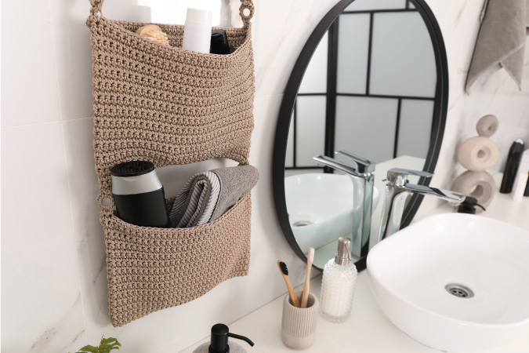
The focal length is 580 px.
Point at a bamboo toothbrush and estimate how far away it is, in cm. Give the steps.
Location: (308, 278)
Edge pixels: (303, 307), (312, 248)
Apparent size = √((312 − 303)² + (307 − 248)²) = 60 px
True size ≈ 11.6 cm
Distance from the camera = focal length × true size / apparent size = 580 × 11.6 / 60 = 112.1 cm
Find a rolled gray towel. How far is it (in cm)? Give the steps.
Location: (211, 194)
Edge pixels: (170, 219), (256, 169)
Apparent size = √((256 − 170)² + (219 − 169)²) = 99 px
True size ≈ 16.0 cm
Distance from the camera = focal length × true size / apparent size = 580 × 16.0 / 99 = 93.7 cm
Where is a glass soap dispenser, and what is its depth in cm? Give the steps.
Location: (338, 284)
Edge pixels: (333, 322), (345, 238)
Apparent size = √((345 − 333)² + (322 − 238)²) = 85 px
True size ≈ 17.5 cm
Distance from the camera = focal length × true size / apparent size = 580 × 17.5 / 85 = 119.4 cm
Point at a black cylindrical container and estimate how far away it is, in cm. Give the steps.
Location: (139, 194)
Edge pixels: (123, 163), (156, 226)
Apparent size = √((156 − 123)² + (226 − 163)²) = 71 px
True size ≈ 10.5 cm
Distance from the camera = focal length × true size / apparent size = 580 × 10.5 / 71 = 85.8 cm
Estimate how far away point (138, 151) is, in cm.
89.0
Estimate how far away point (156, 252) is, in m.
0.915
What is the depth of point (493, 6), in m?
1.608
